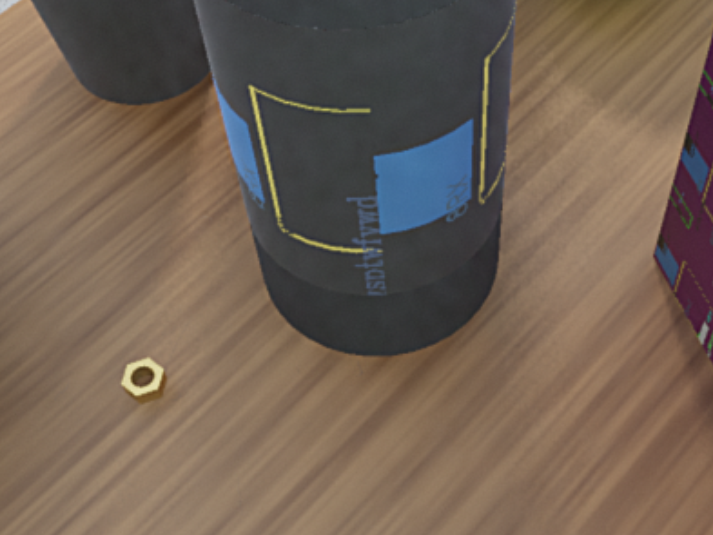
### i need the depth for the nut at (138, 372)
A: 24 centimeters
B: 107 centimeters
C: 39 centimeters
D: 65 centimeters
C

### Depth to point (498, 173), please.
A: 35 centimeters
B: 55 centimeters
A

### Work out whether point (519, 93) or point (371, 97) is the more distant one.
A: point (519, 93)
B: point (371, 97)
A

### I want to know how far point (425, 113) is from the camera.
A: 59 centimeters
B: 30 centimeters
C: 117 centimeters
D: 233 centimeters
B

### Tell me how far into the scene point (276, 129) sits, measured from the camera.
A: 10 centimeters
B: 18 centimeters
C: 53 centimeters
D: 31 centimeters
D

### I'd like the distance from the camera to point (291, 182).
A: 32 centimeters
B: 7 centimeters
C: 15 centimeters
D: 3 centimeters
A

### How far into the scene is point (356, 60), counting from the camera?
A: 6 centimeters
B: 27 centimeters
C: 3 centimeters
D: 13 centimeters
B

